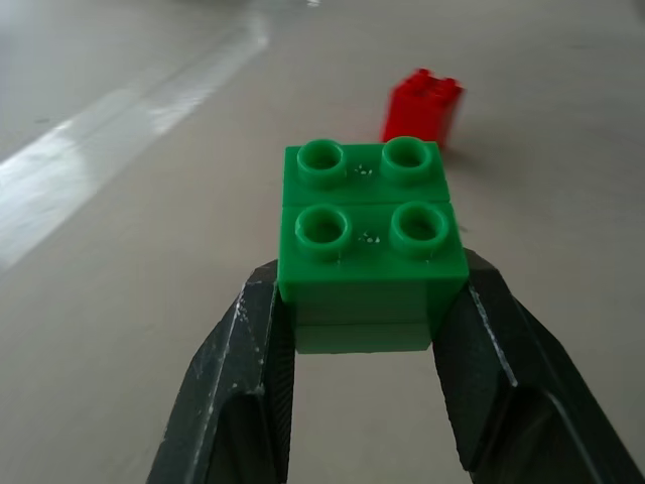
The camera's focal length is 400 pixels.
Query: Range to the surface at (279, 285)?
Result: 73 millimeters.
Query: Work out how far the surface at (432, 112) is from the camera's viewpoint.
Result: 190 millimeters.
Query: How far does the camera sit from the surface at (339, 169)?
Result: 79 millimeters.
Query: Checking: how far is the surface at (267, 448) from my camera right now?
Result: 63 millimeters.
Query: closest to cam between the surface at (148, 91) and the surface at (210, 347)?
Result: The surface at (210, 347).
